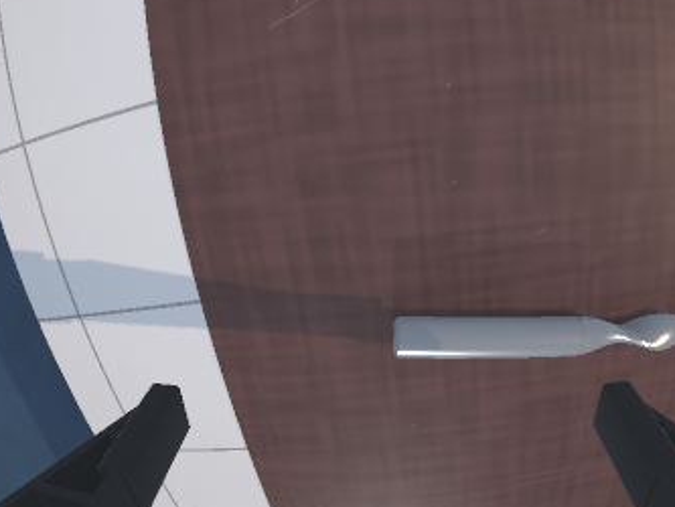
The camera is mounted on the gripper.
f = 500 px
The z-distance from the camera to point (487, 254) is 119 mm.
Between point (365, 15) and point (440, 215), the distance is 50 mm.
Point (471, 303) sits 124 mm from the camera.
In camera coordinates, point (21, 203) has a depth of 127 mm.
